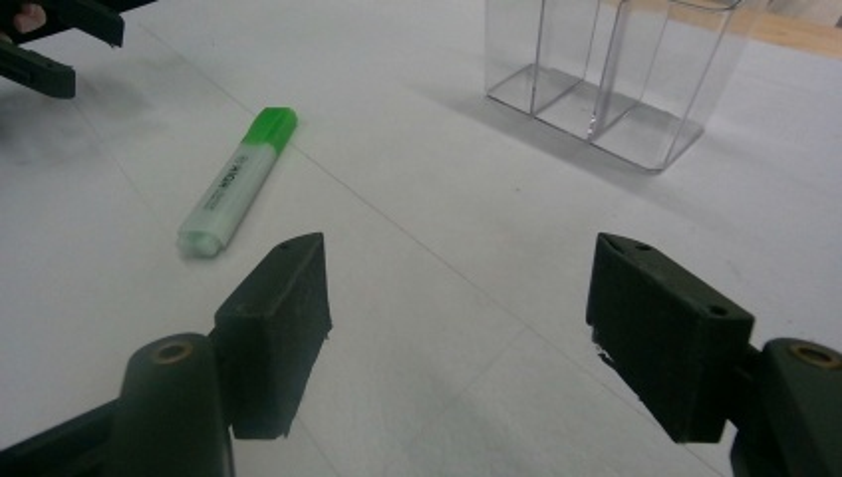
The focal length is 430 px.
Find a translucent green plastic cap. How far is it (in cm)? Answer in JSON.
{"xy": [277, 122], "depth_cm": 27.7}
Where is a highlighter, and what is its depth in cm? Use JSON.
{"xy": [211, 223], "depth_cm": 22.0}
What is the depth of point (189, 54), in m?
0.39
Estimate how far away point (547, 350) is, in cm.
17.6
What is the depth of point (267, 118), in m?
0.28
